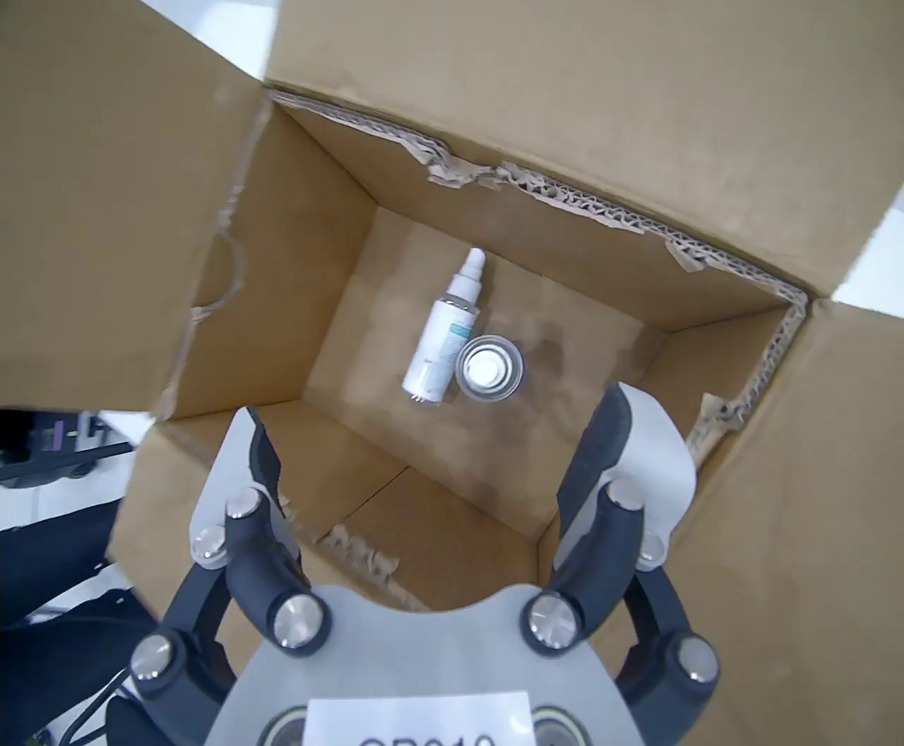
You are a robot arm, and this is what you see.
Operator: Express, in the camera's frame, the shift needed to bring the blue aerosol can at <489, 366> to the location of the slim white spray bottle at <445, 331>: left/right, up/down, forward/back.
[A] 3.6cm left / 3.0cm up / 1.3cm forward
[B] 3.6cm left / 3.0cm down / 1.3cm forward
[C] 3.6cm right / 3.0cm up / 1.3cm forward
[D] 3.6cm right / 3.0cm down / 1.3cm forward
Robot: A
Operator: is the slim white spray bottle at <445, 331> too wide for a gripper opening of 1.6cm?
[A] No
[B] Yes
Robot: B
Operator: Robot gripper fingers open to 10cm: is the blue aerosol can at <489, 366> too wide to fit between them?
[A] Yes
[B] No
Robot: B
